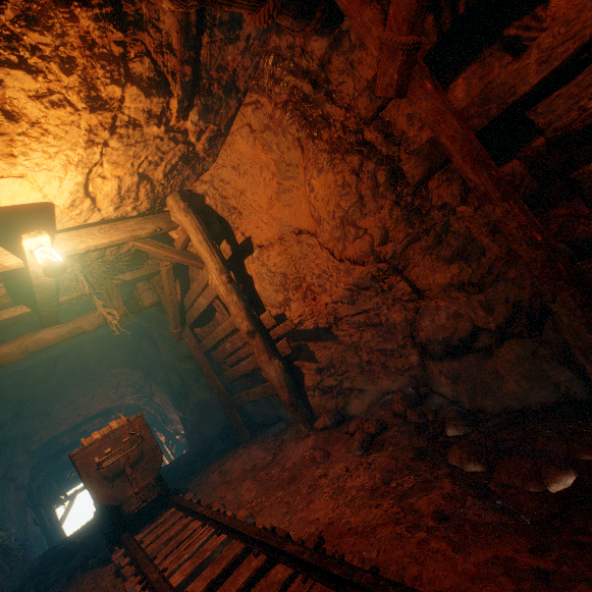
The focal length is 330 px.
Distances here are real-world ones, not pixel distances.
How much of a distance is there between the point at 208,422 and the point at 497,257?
29.0 ft

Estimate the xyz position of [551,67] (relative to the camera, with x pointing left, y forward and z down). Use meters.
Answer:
(-1.52, 2.00, -1.36)

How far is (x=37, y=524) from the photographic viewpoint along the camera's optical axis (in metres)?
10.5

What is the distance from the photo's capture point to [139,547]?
3746 mm

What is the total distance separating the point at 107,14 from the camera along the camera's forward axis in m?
2.45

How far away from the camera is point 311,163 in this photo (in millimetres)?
3952

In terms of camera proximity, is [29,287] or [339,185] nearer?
[339,185]

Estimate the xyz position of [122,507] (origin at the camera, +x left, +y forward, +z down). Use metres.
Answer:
(2.38, 4.39, 2.91)

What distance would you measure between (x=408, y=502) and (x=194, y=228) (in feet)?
14.7

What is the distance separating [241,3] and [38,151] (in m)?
2.47

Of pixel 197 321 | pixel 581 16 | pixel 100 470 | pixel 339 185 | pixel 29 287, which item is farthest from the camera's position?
pixel 197 321

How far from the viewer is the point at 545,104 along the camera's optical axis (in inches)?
82.0

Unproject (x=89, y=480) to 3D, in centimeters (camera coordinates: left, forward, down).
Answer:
(281, 433, 250)

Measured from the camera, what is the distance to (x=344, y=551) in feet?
7.13

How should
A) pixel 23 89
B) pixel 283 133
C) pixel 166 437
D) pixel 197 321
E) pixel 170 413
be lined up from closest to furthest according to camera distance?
pixel 23 89, pixel 283 133, pixel 197 321, pixel 170 413, pixel 166 437

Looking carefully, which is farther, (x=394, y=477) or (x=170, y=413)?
(x=170, y=413)

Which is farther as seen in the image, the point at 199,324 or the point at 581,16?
the point at 199,324

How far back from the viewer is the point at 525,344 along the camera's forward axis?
2925 mm

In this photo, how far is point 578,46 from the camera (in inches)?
74.7

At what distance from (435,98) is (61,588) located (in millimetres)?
7772

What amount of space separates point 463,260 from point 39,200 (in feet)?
15.8

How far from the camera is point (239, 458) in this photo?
5865mm

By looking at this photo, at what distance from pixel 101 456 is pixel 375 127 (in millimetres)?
5423
